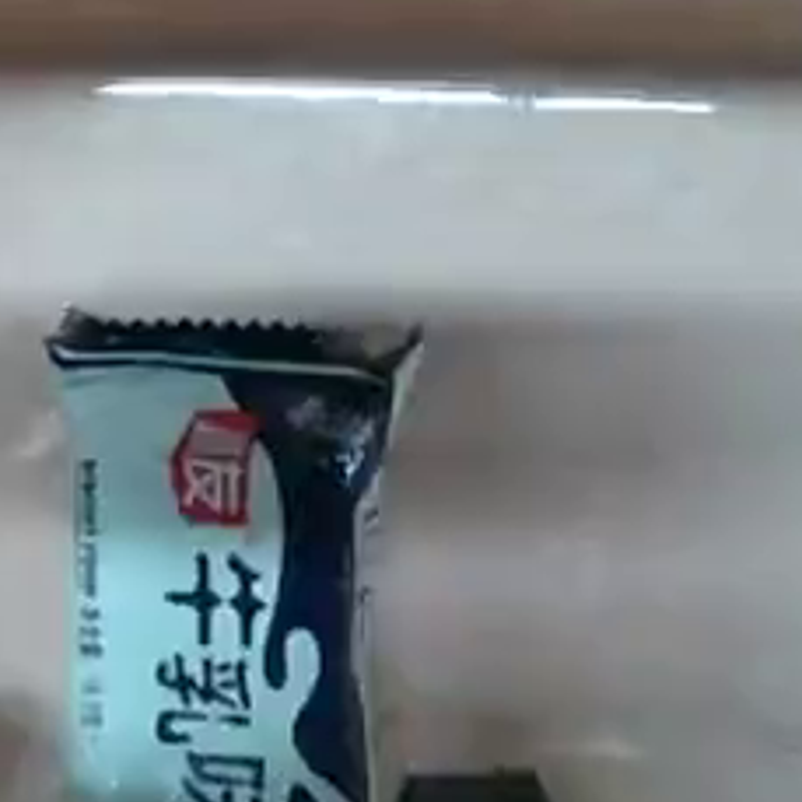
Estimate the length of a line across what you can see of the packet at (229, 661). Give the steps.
Real span ≈ 3.8 cm
Opposite edges: (72, 653), (366, 669)
Apparent span = sqrt((366 - 72)^2 + (669 - 653)^2) = 294 px
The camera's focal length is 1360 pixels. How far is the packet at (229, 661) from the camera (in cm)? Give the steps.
Depth = focal length * real span / apparent span = 1360 * 3.8 / 294 = 17.6 cm
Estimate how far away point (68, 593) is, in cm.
17.7
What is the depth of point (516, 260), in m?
0.18
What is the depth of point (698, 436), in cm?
18.4
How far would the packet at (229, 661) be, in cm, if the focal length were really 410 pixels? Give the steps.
Depth = focal length * real span / apparent span = 410 * 3.8 / 294 = 5.3 cm
